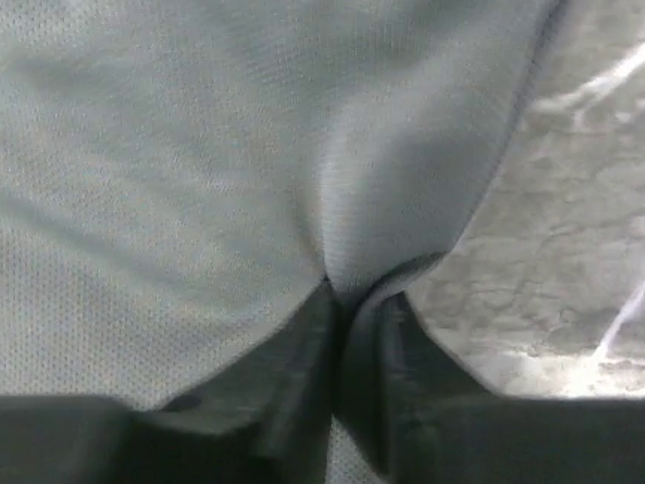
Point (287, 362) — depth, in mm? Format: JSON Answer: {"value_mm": 94}
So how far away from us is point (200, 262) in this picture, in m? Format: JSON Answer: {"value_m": 0.152}
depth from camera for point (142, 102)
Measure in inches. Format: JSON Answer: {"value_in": 5.4}
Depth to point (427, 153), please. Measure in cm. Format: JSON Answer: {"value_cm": 12.5}
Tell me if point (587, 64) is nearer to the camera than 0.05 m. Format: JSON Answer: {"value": false}
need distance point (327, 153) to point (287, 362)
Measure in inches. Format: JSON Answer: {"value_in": 2.2}
